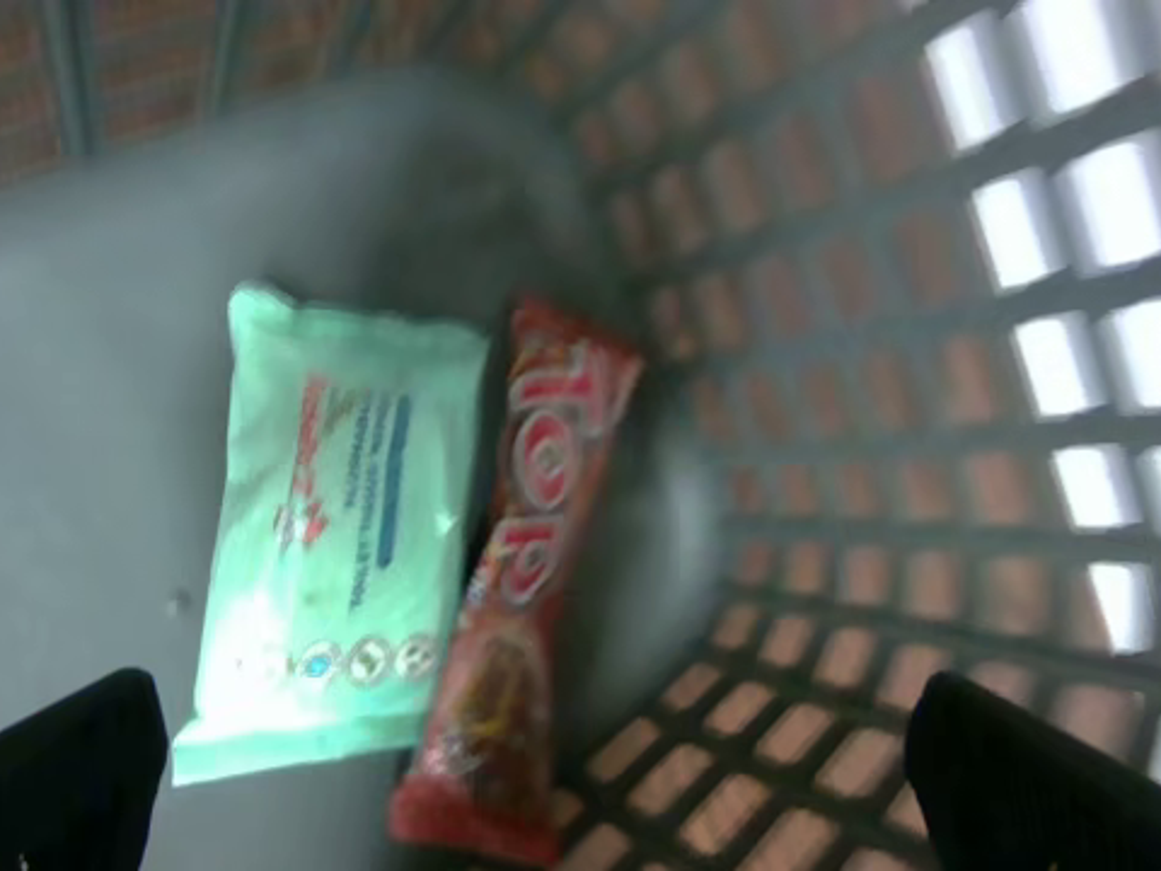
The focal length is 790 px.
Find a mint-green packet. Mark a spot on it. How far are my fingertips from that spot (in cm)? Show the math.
Where the fingertips would meet: pixel (523, 714), depth ≈ 9.5 cm
Mint-green packet: pixel (339, 552), depth ≈ 22.0 cm
Ahead = object depth − fingertip depth = 22.0 − 9.5 = 12.5 cm
Right of the fingertips ≈ -5.3 cm
Down from the fingertips ≈ -0.1 cm
Distance = √(ahead² + right² + down²) = √(12.5² + (-5.3)² + (-0.1)²) = 13.6 cm
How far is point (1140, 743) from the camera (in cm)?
19.2
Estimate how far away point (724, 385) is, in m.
0.278
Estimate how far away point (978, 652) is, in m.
0.226
